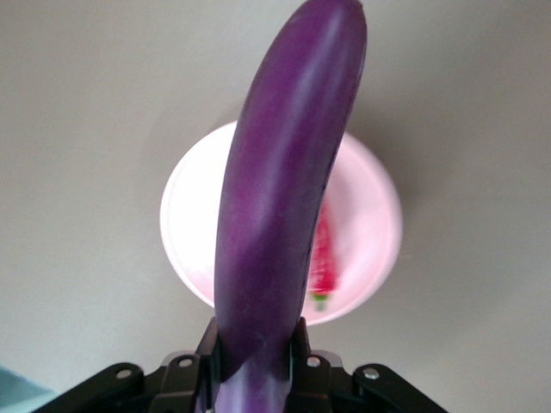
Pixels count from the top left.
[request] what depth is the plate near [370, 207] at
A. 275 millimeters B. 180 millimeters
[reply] A. 275 millimeters
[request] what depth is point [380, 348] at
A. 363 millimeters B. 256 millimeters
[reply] A. 363 millimeters
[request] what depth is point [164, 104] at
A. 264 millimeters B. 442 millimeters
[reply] A. 264 millimeters
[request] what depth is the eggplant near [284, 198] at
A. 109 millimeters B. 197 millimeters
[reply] A. 109 millimeters
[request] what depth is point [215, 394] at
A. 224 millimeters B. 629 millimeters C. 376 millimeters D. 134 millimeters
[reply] D. 134 millimeters
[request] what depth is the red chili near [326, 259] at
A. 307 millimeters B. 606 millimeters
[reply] A. 307 millimeters
